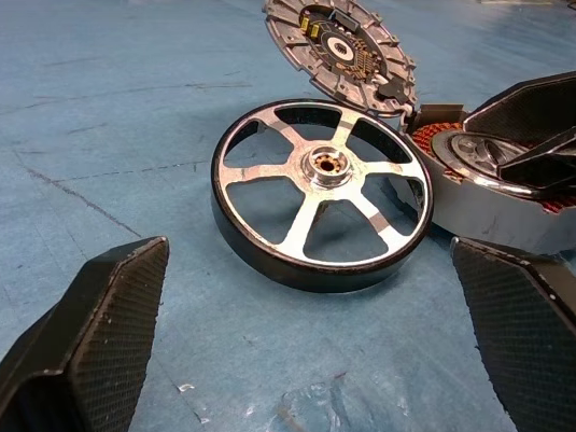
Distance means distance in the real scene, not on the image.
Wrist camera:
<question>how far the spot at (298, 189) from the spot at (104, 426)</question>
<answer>0.100 meters</answer>
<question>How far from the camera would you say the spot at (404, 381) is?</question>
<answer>0.123 meters</answer>
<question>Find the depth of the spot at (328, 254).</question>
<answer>0.163 meters</answer>
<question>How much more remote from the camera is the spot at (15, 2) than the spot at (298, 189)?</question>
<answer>0.191 meters</answer>
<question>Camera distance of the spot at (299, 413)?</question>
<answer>0.107 meters</answer>
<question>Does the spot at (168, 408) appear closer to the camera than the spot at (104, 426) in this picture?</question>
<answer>no</answer>
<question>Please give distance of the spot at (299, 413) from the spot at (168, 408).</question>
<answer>0.033 meters</answer>
